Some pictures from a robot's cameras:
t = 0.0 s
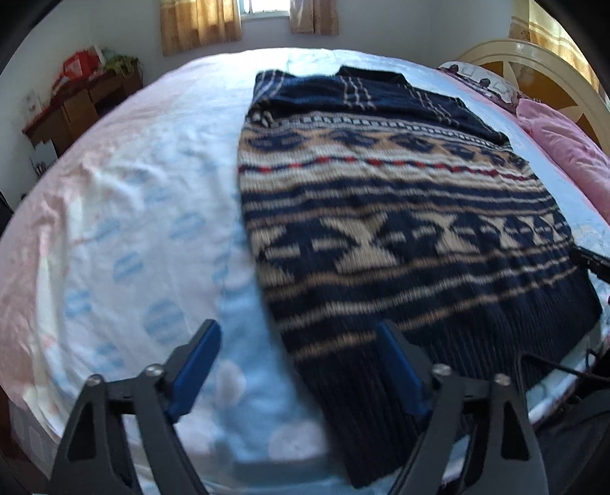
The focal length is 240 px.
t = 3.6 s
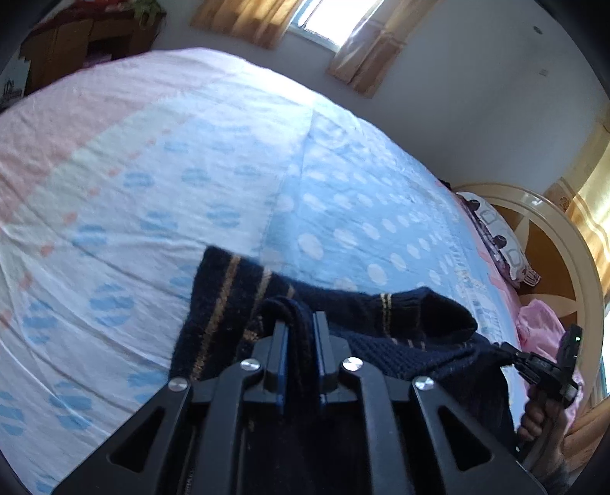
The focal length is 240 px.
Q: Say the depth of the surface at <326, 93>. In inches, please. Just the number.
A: 60.8
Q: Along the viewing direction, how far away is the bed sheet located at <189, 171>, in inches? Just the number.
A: 7.9
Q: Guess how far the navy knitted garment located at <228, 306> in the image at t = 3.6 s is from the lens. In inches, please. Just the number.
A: 4.7
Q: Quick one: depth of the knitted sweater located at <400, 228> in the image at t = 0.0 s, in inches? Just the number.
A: 6.5
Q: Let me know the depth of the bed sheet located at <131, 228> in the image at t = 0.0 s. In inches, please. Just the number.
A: 6.7
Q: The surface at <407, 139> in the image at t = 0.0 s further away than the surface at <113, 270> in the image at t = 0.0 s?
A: Yes
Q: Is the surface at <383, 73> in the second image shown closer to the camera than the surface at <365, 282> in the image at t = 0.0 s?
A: No
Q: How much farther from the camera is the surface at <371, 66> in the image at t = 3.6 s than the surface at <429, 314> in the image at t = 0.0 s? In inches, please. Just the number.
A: 46.7
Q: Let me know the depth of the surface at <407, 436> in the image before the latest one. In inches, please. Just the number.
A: 3.4
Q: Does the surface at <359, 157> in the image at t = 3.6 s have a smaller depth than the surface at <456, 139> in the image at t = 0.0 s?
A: No
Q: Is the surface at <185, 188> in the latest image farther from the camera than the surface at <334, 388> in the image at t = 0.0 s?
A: Yes
